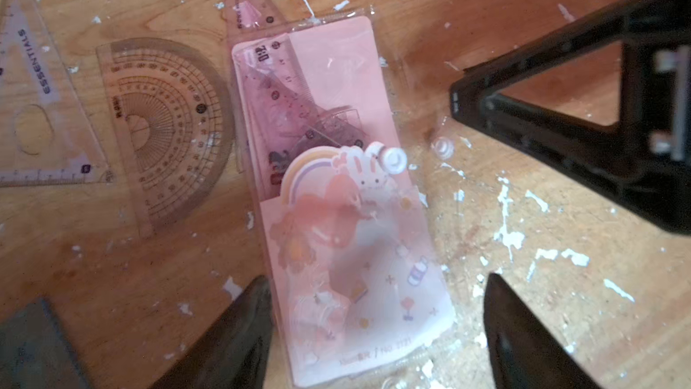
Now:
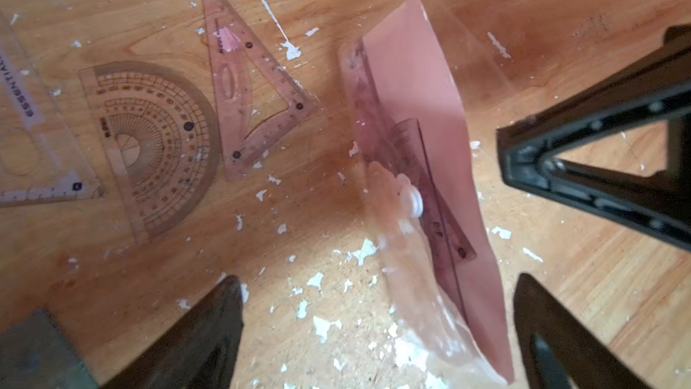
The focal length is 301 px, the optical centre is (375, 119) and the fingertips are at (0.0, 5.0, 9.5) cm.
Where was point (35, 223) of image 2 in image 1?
[44, 205]
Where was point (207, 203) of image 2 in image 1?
[216, 195]
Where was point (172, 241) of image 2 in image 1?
[177, 236]
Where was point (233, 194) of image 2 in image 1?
[245, 186]
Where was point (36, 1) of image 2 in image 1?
out of view
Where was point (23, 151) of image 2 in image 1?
[37, 129]
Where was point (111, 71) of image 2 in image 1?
[127, 48]
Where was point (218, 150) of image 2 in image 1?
[231, 135]
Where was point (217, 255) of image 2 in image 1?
[224, 256]
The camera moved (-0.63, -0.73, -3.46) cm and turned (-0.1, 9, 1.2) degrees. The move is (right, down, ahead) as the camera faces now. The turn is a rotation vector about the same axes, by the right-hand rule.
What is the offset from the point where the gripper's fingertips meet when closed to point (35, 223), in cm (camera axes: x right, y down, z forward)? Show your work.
Match in image 1: (44, 205)
Lens distortion: small
Without the rotation = (44, 205) rotated by (0.1, -9, -1.2) degrees = (-81, 233)
Disparity in x = -81 - 35 = -116 px
Pixels from centre = -81 - 375 = -456 px
Depth = (focal length · move right - pixels from centre · move ahead) / disparity = (301 · (-0.63) - (-456) · (-3.46)) / (-116) = (-189.63 - 1577.76) / (-116) = -1767.39 / (-116) = 15.2 cm
Right of the camera ≈ -17.2 cm
Down from the camera ≈ 5.0 cm
From the fingertips = (right, down, depth) - fingertips = (-17.2, 5.0, 15.2) - (0.0, 5.0, 9.5) = (-17.2, 0.0, 5.7) cm
Between the fingers? no
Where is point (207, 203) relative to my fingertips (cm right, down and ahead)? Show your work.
Match in image 1: (216, 195)
Lens distortion: small
Without the rotation = (216, 195) rotated by (0.1, -9, -1.2) degrees = (151, 207)
Disparity in x = 151 - 207 = -56 px
Pixels from centre = 151 - 375 = -224 px
Depth = (focal length · move right - pixels from centre · move ahead) / disparity = (301 · (-0.63) - (-224) · (-3.46)) / (-56) = (-189.63 - 775.04) / (-56) = -964.67 / (-56) = 17.2 cm
Right of the camera ≈ -9.7 cm
Down from the camera ≈ 4.5 cm
From the fingertips = (right, down, depth) - fingertips = (-9.7, 4.5, 17.2) - (0.0, 5.0, 9.5) = (-9.7, -0.5, 7.7) cm
Between the fingers? no
